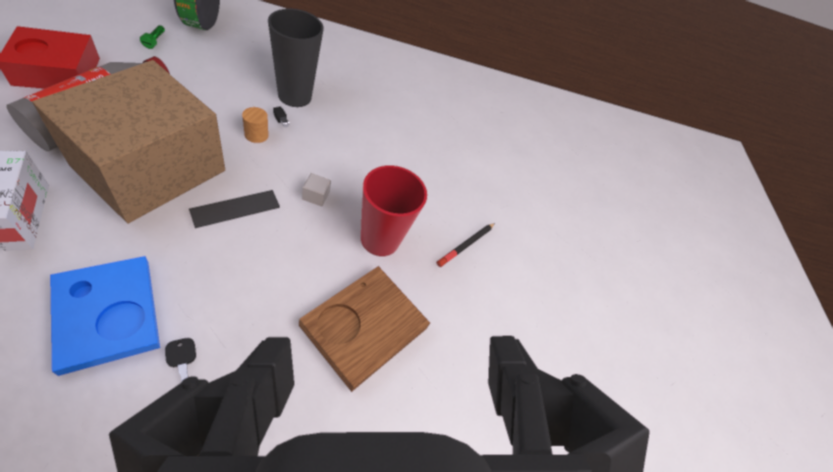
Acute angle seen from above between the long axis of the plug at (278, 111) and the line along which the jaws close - 58°
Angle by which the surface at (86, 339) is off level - 0°
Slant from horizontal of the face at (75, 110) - 0°
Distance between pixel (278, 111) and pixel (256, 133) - 2.1 in
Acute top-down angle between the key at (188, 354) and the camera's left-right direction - 69°
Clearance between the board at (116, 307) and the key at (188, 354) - 0.2 in
